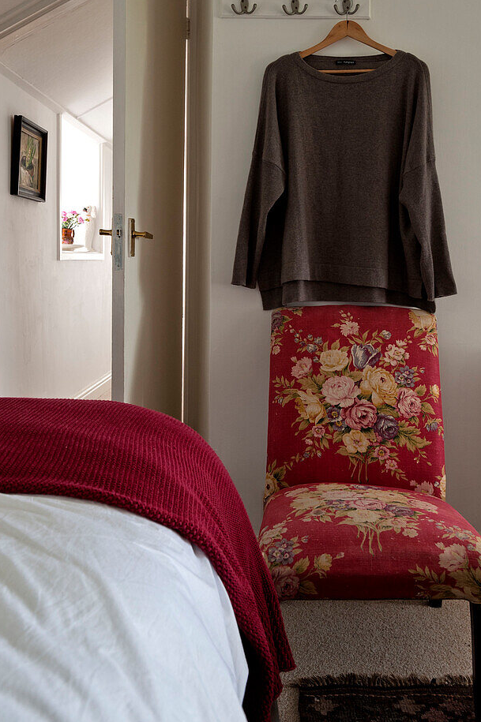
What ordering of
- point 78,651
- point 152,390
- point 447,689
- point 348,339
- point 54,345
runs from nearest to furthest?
point 78,651, point 447,689, point 348,339, point 152,390, point 54,345

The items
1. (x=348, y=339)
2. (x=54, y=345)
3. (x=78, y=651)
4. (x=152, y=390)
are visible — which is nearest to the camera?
(x=78, y=651)

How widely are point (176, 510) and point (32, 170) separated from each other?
10.4 feet

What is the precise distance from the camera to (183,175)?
2.70 metres

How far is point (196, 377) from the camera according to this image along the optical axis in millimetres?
2709

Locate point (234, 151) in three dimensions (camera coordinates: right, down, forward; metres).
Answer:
(-0.02, -0.68, 2.10)

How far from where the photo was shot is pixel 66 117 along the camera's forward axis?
420 centimetres

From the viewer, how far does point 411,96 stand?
1.95m

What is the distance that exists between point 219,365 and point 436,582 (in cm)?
104

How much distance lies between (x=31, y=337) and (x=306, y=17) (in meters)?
2.30

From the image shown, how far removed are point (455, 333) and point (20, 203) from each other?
236 cm

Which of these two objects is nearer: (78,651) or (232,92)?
(78,651)

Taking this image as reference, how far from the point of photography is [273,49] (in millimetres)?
2043

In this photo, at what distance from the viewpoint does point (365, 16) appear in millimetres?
2016

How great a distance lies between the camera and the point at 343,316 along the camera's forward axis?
6.20 ft

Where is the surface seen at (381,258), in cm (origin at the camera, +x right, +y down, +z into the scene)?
(42, -31, 198)

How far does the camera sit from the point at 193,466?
1064mm

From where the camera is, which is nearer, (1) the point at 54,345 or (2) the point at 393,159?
(2) the point at 393,159

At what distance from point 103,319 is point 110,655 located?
195 inches

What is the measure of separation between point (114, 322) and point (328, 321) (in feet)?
2.23

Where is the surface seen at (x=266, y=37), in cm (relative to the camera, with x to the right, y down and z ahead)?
(8, -102, 204)

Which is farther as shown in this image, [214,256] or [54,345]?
[54,345]

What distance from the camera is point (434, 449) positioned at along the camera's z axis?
1.80 m
